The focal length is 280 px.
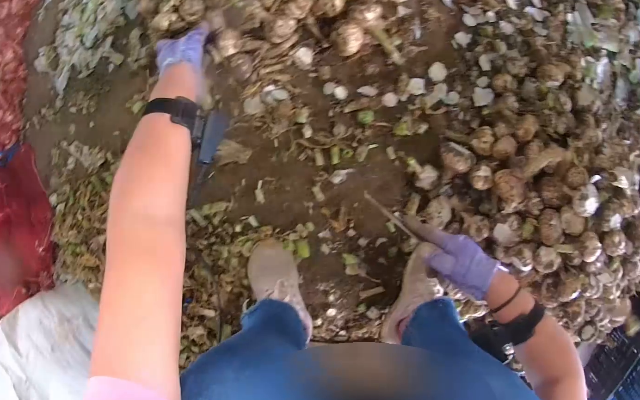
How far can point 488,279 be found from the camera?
0.980 feet

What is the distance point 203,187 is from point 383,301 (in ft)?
1.413

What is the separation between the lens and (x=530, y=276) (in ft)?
1.269

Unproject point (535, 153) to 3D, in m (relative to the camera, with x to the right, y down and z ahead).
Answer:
(0.347, -0.072, 0.354)

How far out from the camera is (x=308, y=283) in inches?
21.64

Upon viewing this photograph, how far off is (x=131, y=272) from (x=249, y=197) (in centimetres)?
33.5

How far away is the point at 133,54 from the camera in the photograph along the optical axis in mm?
420

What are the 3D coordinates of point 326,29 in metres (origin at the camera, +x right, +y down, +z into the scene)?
(0.010, -0.263, 0.381)

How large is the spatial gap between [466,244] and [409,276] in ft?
0.669

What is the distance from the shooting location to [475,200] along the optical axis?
0.432 metres

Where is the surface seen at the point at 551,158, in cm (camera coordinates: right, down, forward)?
(33.9, -5.7, 30.7)

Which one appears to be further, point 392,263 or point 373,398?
point 392,263

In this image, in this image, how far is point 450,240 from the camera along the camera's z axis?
0.340 meters

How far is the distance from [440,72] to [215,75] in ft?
1.265

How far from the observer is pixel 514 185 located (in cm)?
34.9

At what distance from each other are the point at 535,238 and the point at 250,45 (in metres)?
0.551

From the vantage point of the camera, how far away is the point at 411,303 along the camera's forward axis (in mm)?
459

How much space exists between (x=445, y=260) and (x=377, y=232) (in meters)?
0.192

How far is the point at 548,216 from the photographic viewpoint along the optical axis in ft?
1.096
